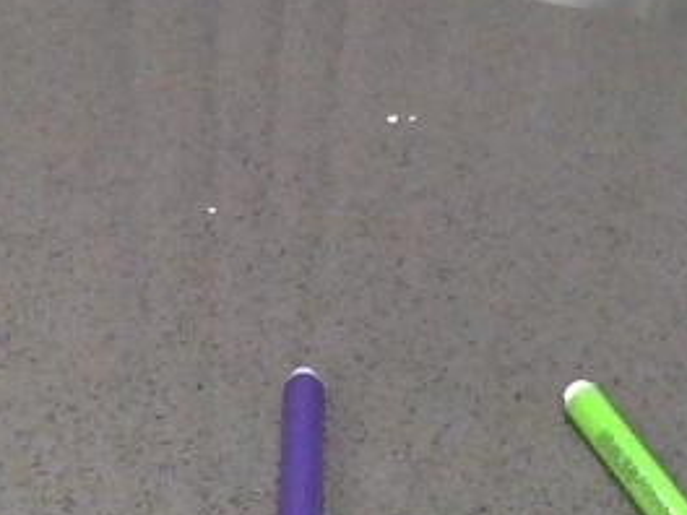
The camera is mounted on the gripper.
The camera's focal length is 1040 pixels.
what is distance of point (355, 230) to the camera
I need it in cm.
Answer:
49.4
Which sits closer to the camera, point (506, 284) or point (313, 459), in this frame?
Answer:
point (313, 459)
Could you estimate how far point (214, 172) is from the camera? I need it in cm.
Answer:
51.8
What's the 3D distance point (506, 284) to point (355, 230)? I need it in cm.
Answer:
7.4
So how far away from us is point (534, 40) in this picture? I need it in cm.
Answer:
67.2
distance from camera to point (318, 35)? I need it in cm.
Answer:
64.9
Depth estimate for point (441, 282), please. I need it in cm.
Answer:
47.2
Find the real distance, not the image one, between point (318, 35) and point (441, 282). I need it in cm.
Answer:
24.0
